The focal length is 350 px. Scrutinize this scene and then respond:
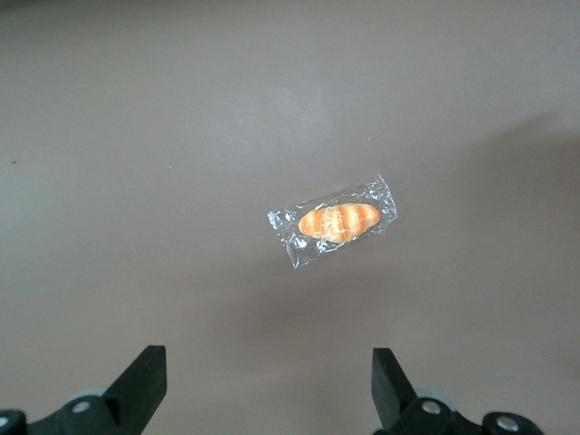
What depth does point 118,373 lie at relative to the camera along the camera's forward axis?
63.9 cm

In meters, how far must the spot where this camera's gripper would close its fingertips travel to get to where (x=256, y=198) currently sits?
0.447

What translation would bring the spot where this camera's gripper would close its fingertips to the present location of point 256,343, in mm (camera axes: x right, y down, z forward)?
(-53, 164, 465)

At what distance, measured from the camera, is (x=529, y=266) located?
60.5cm

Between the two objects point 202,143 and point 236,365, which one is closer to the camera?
point 202,143

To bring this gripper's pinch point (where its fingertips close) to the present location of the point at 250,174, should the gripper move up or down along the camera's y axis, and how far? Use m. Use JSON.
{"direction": "up", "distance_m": 0.133}

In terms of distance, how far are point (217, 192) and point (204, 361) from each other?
0.306 m

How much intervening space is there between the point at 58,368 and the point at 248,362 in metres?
0.351

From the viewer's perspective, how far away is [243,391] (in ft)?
2.104

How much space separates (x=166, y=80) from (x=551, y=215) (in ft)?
2.249

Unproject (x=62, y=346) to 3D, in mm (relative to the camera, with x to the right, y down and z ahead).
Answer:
(-420, 227, 636)

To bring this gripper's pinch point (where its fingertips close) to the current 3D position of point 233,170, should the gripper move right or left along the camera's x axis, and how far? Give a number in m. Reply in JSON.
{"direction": "left", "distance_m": 0.088}

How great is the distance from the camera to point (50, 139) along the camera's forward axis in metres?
0.589

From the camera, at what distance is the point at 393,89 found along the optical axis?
573mm

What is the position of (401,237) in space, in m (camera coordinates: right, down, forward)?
(0.187, 0.027, 0.602)

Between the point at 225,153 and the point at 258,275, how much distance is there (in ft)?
0.707

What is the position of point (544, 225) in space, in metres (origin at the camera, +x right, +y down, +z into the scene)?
(0.430, 0.005, 0.597)

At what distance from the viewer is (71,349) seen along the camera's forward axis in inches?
25.06

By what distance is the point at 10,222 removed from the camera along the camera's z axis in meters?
0.608

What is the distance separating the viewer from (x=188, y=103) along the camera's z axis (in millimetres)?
579

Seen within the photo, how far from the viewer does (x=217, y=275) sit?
61.5 centimetres

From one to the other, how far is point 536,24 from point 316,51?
350mm

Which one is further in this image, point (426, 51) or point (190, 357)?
point (190, 357)

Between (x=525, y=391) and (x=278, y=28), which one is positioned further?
(x=525, y=391)

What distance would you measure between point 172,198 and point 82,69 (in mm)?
255
